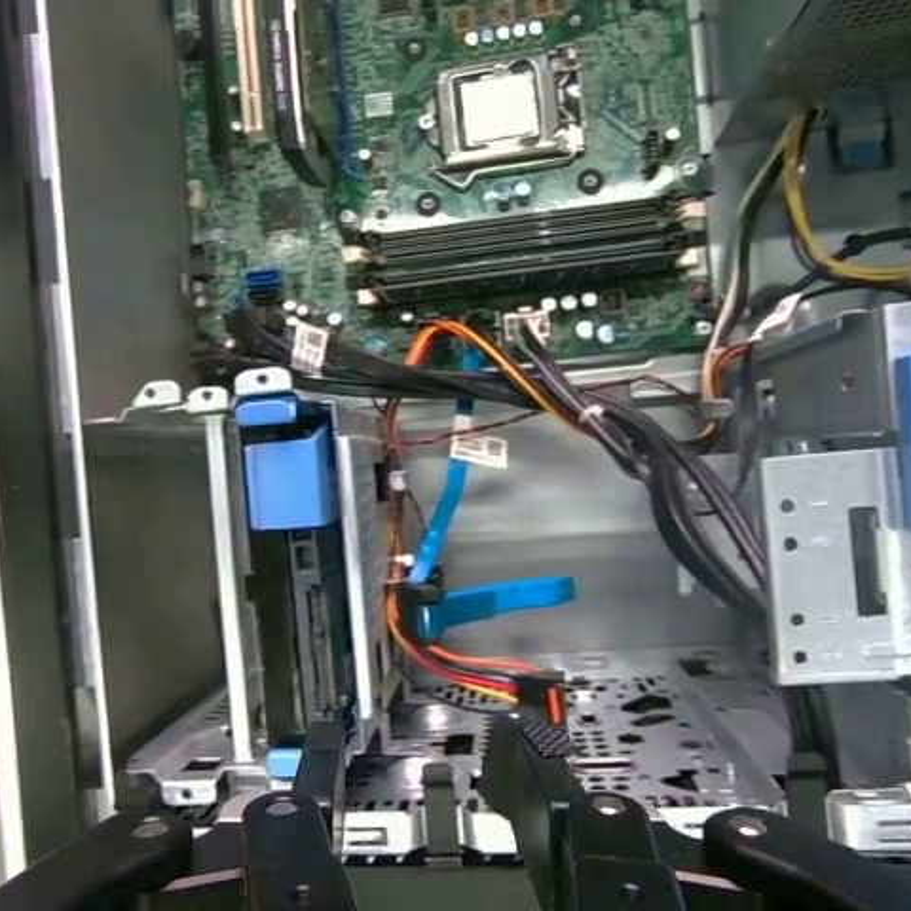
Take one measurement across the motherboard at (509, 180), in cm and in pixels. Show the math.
Actual size ≈ 24.8 cm
Edges: (188, 180), (705, 180)
Size in pixels = 705 - 188 = 517 px
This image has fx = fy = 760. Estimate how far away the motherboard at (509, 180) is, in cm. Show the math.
Distance = focal length × actual size / size in pixels = 760 × 24.8 / 517 = 36.5 cm
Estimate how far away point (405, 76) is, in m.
0.36
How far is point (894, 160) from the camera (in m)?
0.34
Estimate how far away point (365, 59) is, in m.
0.37
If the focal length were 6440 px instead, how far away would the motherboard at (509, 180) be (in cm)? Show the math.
Distance = focal length × actual size / size in pixels = 6440 × 24.8 / 517 = 308.9 cm
